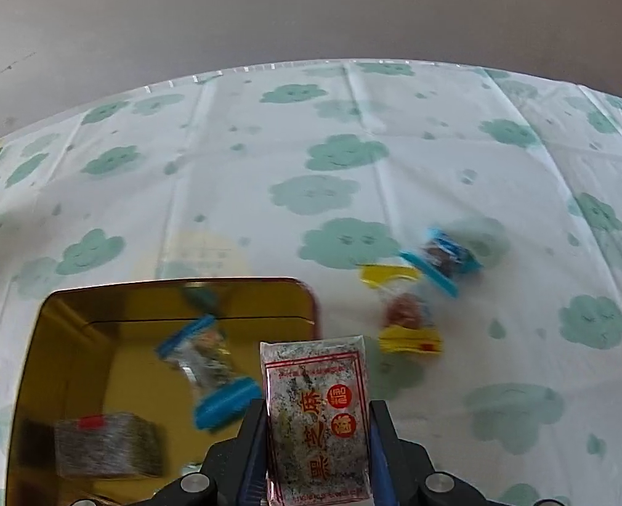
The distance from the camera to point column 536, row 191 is two hundred eighty-nine millimetres.
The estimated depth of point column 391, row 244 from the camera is two hundred sixty millimetres.
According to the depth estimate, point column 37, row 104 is nine hundred ninety-seven millimetres from the camera.
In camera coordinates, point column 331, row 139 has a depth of three hundred thirty-two millimetres.
